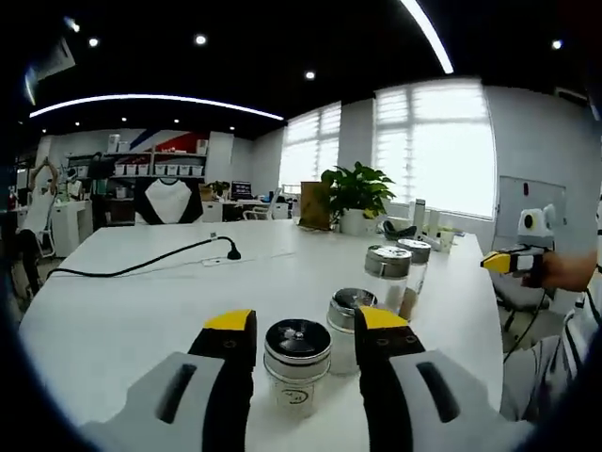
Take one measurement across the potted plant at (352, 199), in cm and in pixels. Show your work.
Physical size ~ 30.6 cm
Opposite edges: (329, 206), (388, 190)
Size in pixels = sqrt((388 - 329)**2 + (206 - 190)**2) = 61 px
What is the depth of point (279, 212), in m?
3.154
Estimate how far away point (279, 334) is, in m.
0.111
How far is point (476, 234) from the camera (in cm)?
158.4
